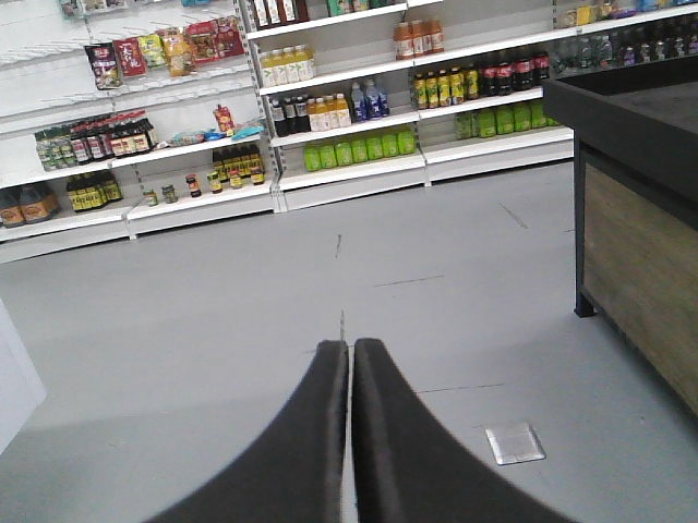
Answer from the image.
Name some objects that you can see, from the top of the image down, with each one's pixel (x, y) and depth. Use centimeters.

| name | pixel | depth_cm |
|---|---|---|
| orange bottle | [435, 29] | 310.9 |
| orange bottle | [402, 37] | 309.4 |
| snack bag | [101, 57] | 324.8 |
| snack bag | [132, 61] | 327.9 |
| white metal shelf | [371, 70] | 310.8 |
| white metal shelf | [530, 95] | 310.6 |
| yellow bottle | [321, 108] | 314.5 |
| green bottle | [521, 110] | 329.2 |
| white metal shelf | [401, 116] | 320.7 |
| green bottle | [505, 122] | 332.7 |
| green bottle | [486, 122] | 333.0 |
| black and wooden counter | [636, 128] | 107.6 |
| green bottle | [359, 149] | 335.0 |
| white metal shelf | [450, 150] | 328.3 |
| green bottle | [312, 156] | 335.5 |
| small jar | [191, 180] | 330.8 |
| white metal shelf | [290, 181] | 333.4 |
| small jar | [149, 195] | 335.8 |
| white metal shelf | [67, 219] | 342.5 |

